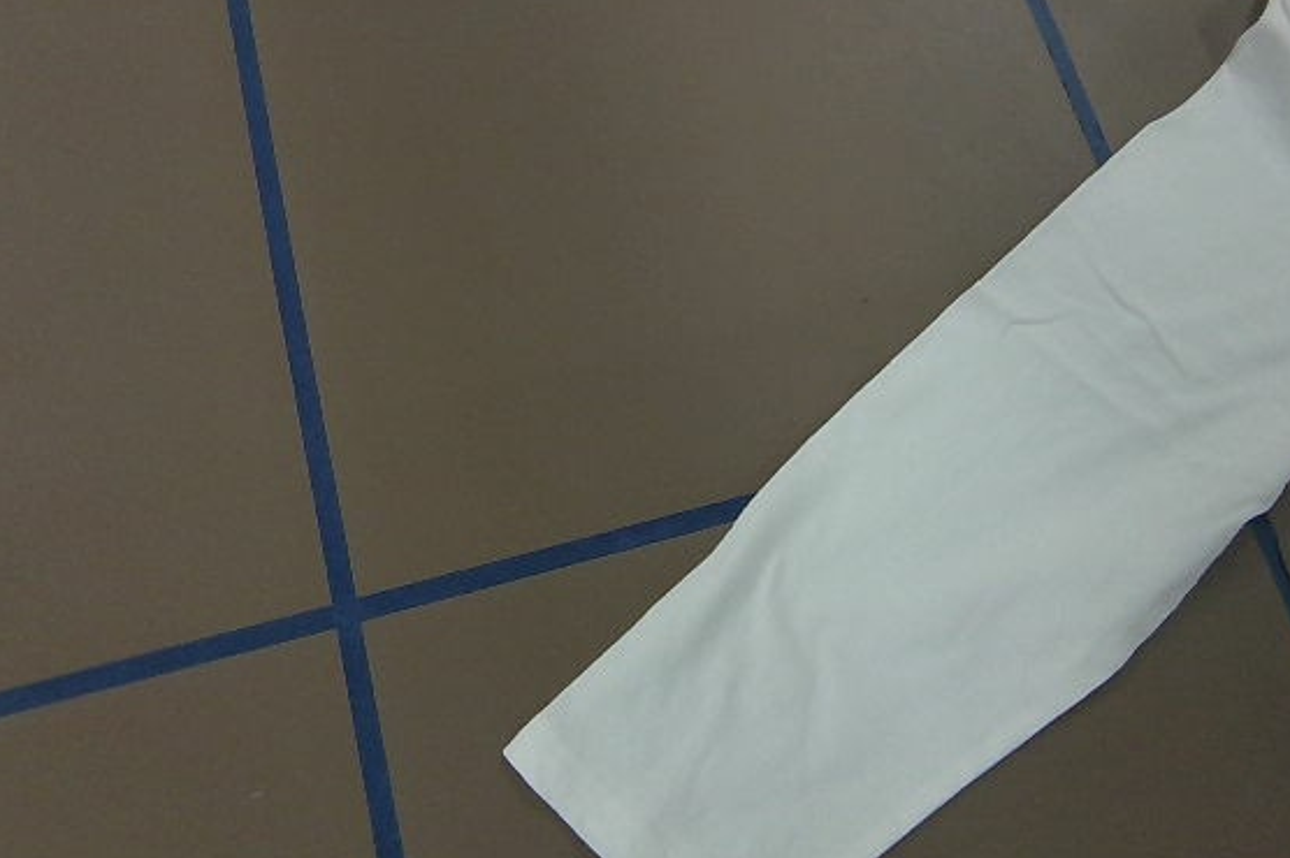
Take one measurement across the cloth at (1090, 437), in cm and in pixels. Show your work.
Real size ≈ 15.8 cm
Opposite edges: (954, 303), (1211, 557)
Size in pixels = sqrt((1211 - 954)^2 + (557 - 303)^2) = 361 px
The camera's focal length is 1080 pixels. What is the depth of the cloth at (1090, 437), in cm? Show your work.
Distance from the camera = focal length * real size / size in pixels = 1080 * 15.8 / 361 = 47.3 cm
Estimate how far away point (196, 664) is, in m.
0.436
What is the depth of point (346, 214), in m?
0.502
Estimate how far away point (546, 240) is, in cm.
50.7
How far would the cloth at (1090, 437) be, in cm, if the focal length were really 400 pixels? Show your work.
Distance from the camera = focal length * real size / size in pixels = 400 * 15.8 / 361 = 17.5 cm
